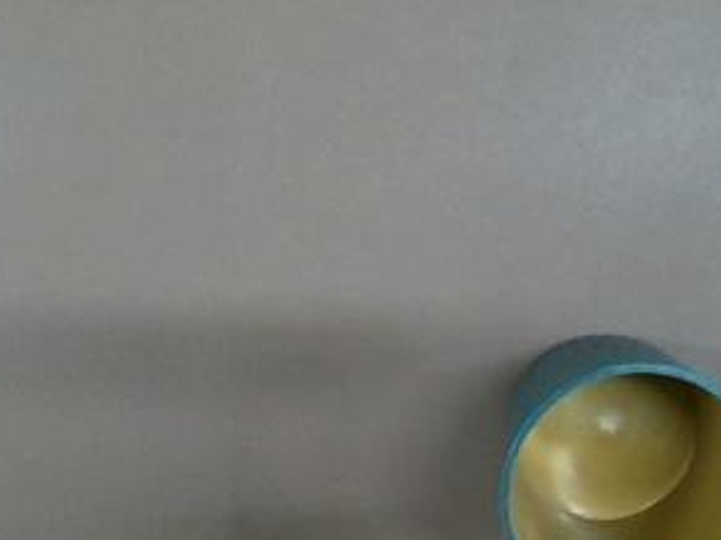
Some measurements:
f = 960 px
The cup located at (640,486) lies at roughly 0.35 m from the camera.
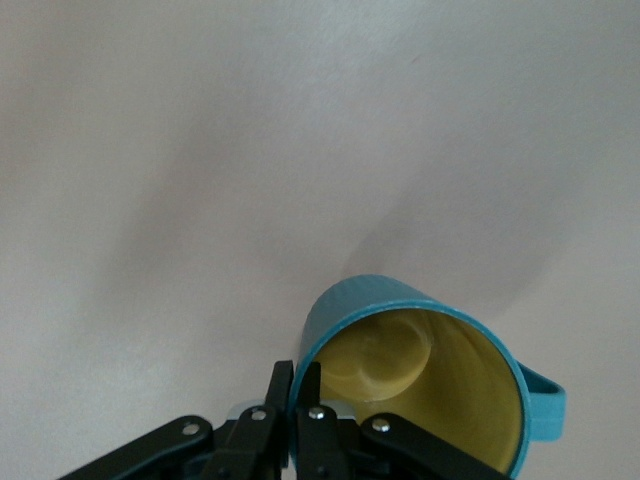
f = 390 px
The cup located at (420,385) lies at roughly 0.21 m from the camera.
